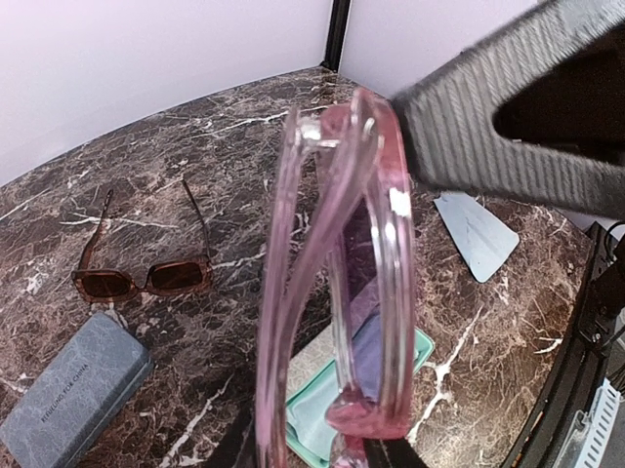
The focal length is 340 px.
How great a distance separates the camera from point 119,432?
220mm

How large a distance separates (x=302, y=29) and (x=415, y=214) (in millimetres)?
534

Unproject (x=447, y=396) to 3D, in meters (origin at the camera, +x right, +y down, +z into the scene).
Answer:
(0.135, 0.152, 0.272)

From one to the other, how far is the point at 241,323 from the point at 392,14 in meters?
0.706

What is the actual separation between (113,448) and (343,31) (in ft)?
2.971

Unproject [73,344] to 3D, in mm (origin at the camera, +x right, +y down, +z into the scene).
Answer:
(-199, 94, 231)

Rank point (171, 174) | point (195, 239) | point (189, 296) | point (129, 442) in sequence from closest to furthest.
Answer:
point (129, 442) < point (189, 296) < point (195, 239) < point (171, 174)

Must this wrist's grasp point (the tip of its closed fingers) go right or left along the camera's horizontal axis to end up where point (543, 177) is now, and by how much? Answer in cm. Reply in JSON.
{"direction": "right", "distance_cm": 3.7}

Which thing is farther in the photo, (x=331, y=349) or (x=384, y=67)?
(x=384, y=67)

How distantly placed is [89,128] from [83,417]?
1.585 feet

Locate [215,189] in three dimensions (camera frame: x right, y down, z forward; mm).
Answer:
(-115, -59, 421)

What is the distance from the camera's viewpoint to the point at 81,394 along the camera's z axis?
20.6cm

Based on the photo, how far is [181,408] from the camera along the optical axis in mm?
245

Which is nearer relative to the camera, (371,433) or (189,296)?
(371,433)

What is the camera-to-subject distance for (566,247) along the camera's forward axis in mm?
425

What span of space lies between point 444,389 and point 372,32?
75.1 cm

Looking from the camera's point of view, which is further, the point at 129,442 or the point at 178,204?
the point at 178,204

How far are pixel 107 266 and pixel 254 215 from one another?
182 mm

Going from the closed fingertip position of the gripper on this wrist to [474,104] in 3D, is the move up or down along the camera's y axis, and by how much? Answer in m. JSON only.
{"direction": "up", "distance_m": 0.074}

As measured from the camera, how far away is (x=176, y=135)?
498 millimetres

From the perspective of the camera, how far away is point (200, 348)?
0.284 meters

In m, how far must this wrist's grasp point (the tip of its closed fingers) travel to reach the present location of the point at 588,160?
0.096

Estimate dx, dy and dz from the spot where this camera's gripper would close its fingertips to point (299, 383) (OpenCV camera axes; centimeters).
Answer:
(-0.6, 3.8, 10.2)

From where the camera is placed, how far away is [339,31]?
0.732 meters

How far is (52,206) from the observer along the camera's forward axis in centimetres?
37.3

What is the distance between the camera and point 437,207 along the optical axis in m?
0.441

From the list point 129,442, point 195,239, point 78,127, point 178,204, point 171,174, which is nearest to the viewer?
point 129,442
